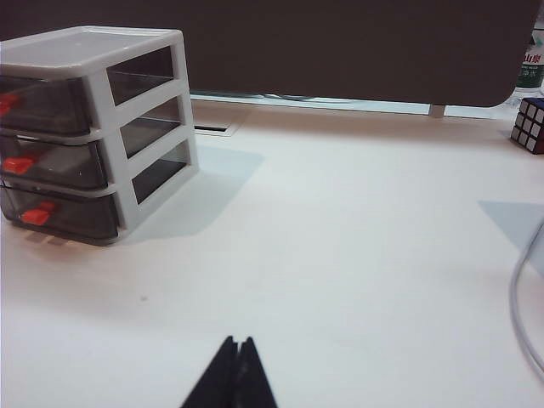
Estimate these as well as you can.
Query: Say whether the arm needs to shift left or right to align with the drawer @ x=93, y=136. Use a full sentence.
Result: For alignment with the drawer @ x=93, y=136, the direction of travel is left.
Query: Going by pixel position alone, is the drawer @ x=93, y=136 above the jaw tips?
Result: Yes.
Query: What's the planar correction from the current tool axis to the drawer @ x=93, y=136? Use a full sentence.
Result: The alignment correction needed for the drawer @ x=93, y=136 in the gripper frame is 5.5 in left and 1.3 in down.
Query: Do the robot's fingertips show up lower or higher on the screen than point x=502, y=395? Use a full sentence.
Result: In the photo, the robot's fingertips appear higher than point x=502, y=395.
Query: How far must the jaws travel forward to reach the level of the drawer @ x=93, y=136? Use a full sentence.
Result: For the fingertips to be even with the drawer @ x=93, y=136, the arm must advance 8.8 in.
